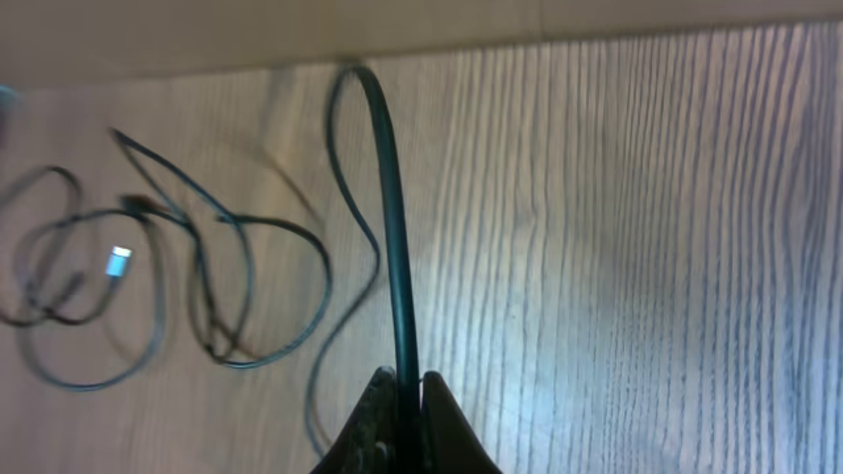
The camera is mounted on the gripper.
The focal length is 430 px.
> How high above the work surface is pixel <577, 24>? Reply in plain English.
Its height is 0.8 in.
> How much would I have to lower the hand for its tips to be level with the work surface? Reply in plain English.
The tips are 7.9 in up.
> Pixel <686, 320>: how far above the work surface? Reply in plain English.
Its height is 0.0 in.
